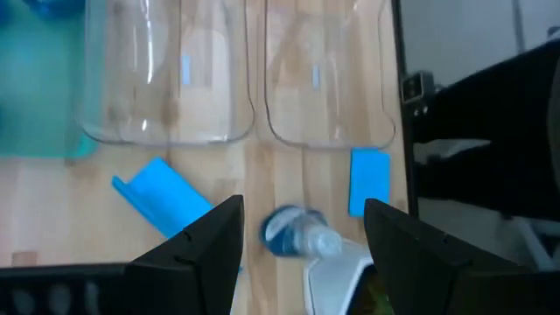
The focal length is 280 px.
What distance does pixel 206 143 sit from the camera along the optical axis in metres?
0.390

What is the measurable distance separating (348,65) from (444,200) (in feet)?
0.960

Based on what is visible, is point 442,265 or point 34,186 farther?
point 34,186

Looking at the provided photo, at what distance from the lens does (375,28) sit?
19.54 inches

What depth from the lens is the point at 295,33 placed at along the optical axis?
0.449 metres

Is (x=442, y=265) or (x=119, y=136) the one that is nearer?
(x=442, y=265)

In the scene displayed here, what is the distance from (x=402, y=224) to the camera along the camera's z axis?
82 millimetres

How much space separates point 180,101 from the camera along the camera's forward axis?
38.7 centimetres

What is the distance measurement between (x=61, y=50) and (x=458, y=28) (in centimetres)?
66.5

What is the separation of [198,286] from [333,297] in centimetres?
27.9

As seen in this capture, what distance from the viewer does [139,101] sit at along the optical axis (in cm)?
37.2

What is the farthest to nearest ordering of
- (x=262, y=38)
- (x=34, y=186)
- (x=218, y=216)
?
(x=262, y=38) → (x=34, y=186) → (x=218, y=216)

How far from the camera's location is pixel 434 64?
0.521 metres

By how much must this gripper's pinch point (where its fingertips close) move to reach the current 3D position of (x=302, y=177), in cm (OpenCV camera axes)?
(2.0, 0.7, 31.6)

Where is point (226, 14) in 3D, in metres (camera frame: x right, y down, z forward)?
(-0.084, -0.217, 0.420)

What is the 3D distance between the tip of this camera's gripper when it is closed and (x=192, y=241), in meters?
0.051

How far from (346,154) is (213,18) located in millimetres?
287

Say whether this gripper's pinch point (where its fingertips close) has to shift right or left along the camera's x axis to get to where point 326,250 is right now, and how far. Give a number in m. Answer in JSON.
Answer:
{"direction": "right", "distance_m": 0.031}

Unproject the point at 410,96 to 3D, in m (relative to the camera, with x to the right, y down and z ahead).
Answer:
(0.213, -0.105, 0.468)

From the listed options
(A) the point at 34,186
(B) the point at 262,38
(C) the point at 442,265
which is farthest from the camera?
(B) the point at 262,38

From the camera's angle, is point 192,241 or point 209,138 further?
point 209,138

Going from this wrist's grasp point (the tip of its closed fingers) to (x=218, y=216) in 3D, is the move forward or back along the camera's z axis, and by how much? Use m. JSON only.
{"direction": "back", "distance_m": 0.024}

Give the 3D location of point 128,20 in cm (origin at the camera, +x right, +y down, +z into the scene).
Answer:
(-20.8, -18.8, 37.8)

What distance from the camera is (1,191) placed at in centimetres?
31.9

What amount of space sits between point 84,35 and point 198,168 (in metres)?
0.224

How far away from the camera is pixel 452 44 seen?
1.774 ft
